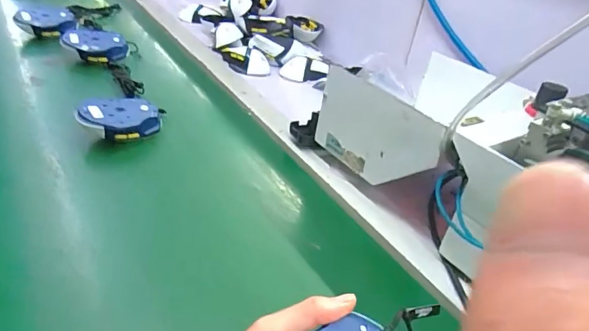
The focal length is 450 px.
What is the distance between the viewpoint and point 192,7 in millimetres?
1177

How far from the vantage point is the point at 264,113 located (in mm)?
842

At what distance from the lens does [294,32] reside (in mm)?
1023

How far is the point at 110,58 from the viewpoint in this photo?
0.863 m

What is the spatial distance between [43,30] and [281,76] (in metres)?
0.513

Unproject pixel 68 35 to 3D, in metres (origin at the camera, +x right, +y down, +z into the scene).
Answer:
(-0.442, -0.254, 0.859)

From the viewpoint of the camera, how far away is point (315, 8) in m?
1.487

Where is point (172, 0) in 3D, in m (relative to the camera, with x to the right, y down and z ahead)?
(-0.396, -0.535, 1.439)

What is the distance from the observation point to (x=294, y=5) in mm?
1537

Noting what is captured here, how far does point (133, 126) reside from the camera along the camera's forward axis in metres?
0.633

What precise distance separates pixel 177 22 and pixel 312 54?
425 mm

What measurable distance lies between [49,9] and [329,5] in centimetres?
81.4

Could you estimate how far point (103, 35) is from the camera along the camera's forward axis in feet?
2.945

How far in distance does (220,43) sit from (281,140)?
387 mm

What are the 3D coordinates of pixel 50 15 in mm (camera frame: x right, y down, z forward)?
(-540, -331, 967)

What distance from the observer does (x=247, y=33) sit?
39.40 inches
